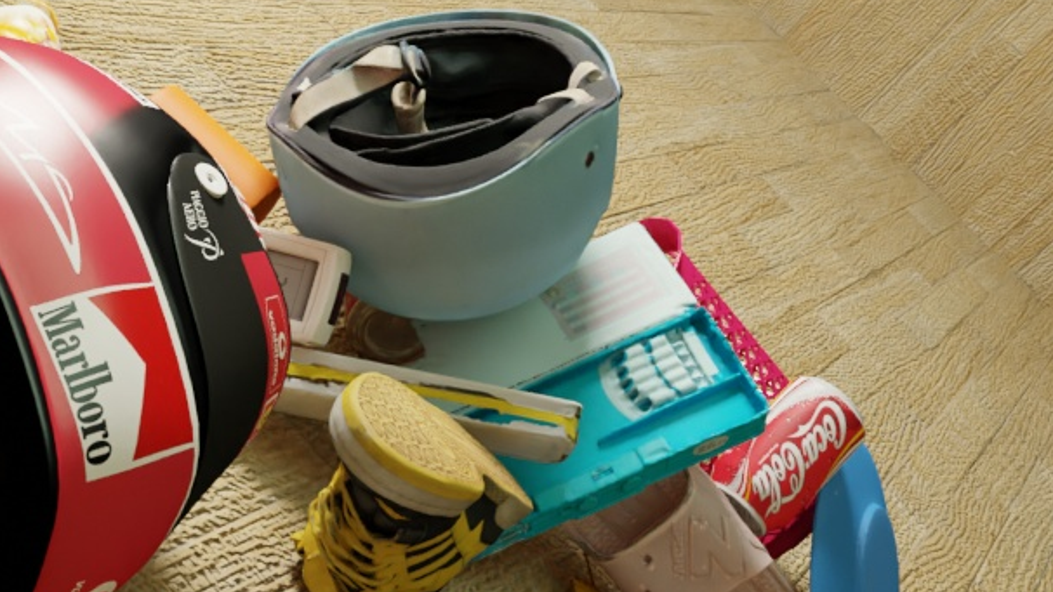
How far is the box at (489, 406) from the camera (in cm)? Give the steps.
Opposite edges: (288, 378), (577, 435)
Actual size ≈ 17.6 cm
Size in the image = √((577 − 288)² + (435 − 378)²) = 295 px
Focal length ≈ 1590 px
Distance from the camera = focal length × actual size ÷ size in the image = 1590 × 17.6 ÷ 295 = 94.9 cm
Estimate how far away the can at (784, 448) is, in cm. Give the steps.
Opposite edges: (846, 395), (740, 503)
Actual size ≈ 10.3 cm
Size in the image = √((846 − 740)² + (503 − 395)²) = 151 px
Distance from the camera = focal length × actual size ÷ size in the image = 1590 × 10.3 ÷ 151 = 108.5 cm
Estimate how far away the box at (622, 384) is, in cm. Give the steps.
Opposite edges: (487, 551), (764, 418)
Actual size ≈ 19.7 cm
Size in the image = √((764 − 487)² + (551 − 418)²) = 307 px
Distance from the camera = focal length × actual size ÷ size in the image = 1590 × 19.7 ÷ 307 = 102.0 cm
